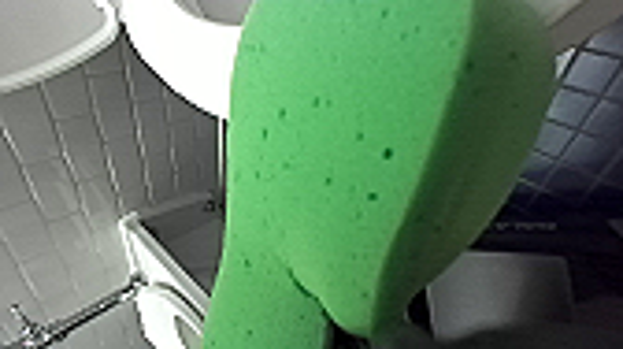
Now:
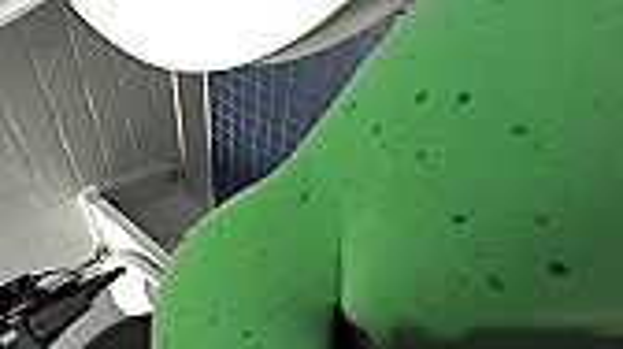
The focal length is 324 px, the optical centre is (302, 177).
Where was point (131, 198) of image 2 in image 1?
[170, 227]
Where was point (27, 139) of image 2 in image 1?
[78, 166]
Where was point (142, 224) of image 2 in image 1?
[178, 256]
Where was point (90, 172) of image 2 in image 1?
[133, 199]
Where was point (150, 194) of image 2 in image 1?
[187, 223]
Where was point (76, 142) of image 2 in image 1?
[122, 171]
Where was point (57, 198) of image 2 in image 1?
[99, 224]
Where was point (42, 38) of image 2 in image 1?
[101, 73]
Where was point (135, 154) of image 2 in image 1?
[176, 183]
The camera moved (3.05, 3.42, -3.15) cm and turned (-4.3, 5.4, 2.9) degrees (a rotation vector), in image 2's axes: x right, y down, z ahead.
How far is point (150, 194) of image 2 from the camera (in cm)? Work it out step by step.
In image 1: (187, 223)
Lens distortion: small
With the camera's turn undone = (187, 223) rotated by (4.3, -5.4, -2.9) degrees = (154, 206)
Shift in y = 206 - 194 = 12 px
Pixels from centre = 206 - 177 = 29 px
Depth = (focal length * move down - pixels from centre * move ahead) / shift = (324 * 3.42 - 29 * (-3.15)) / 12 = (1108.08 - (-91.35)) / 12 = 1199.43 / 12 = 100.0 cm
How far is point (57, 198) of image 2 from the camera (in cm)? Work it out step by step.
In image 1: (99, 224)
Lens distortion: small
With the camera's turn undone = (99, 224) rotated by (4.3, -5.4, -2.9) degrees = (58, 213)
Shift in y = 213 - 198 = 15 px
Pixels from centre = 213 - 177 = 36 px
Depth = (focal length * move down - pixels from centre * move ahead) / shift = (324 * 3.42 - 36 * (-3.15)) / 15 = (1108.08 - (-113.4)) / 15 = 1221.48 / 15 = 81.4 cm
